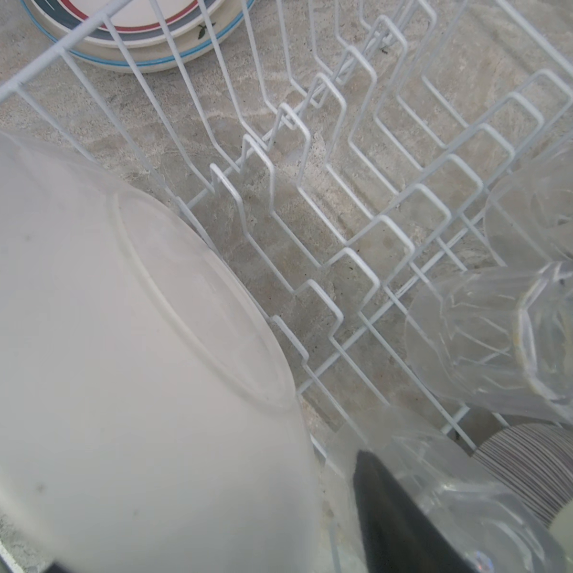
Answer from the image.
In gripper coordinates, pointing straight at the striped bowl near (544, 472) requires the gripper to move down.
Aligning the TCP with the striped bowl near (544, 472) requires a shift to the right.
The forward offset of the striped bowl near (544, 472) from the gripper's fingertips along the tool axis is 5.1 cm.
